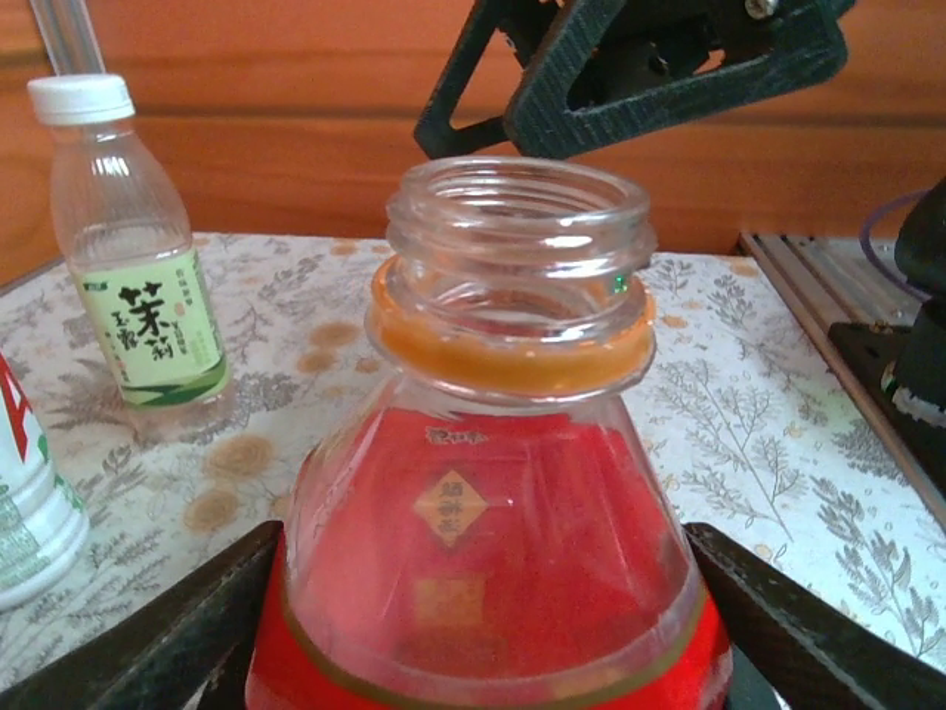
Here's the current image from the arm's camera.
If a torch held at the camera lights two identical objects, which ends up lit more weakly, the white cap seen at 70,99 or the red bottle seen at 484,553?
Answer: the white cap
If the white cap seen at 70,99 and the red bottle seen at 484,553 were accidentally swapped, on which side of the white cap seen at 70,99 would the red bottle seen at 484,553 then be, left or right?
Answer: left
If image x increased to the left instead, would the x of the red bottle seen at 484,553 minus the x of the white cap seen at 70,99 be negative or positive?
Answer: negative
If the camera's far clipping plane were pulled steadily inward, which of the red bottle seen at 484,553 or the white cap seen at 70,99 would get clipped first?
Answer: the white cap
